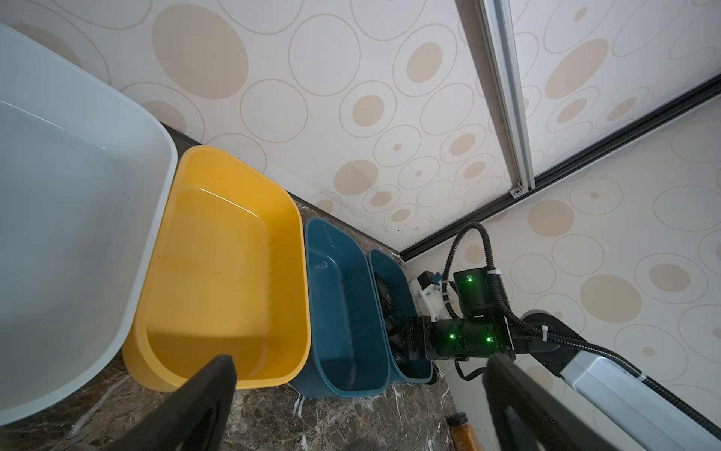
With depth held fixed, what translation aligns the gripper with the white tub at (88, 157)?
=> left by 10.3 inches; up by 1.3 inches
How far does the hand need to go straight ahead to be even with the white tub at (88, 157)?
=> 7.2 inches
